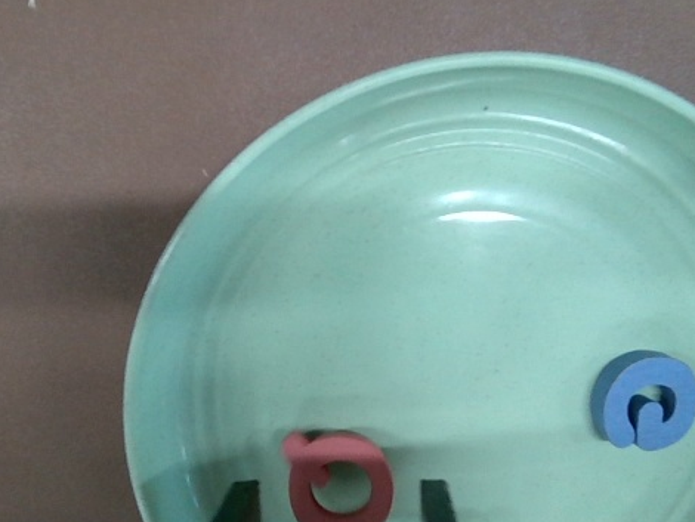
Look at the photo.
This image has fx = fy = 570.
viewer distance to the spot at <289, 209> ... 0.16 meters.
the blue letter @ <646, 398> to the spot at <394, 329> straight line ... 0.08 meters.
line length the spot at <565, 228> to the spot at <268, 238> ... 0.09 meters.
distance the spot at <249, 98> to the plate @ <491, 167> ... 0.07 meters.
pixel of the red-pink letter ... <337, 485>
